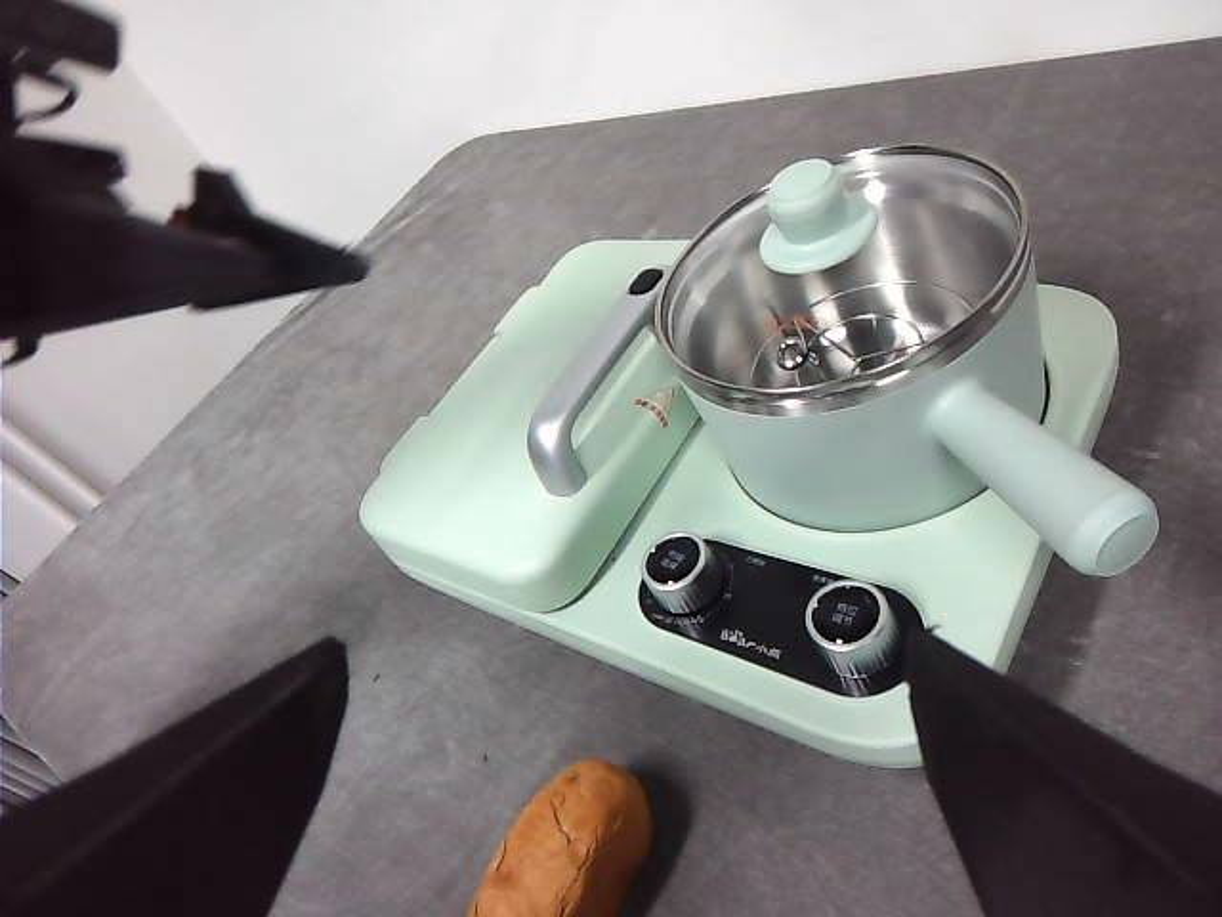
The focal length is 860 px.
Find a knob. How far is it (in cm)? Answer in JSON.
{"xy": [850, 619], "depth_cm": 34.1}
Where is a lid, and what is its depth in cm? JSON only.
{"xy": [860, 272], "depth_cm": 37.7}
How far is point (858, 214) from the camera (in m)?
0.364
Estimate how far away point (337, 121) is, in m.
1.196
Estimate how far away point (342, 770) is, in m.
0.490
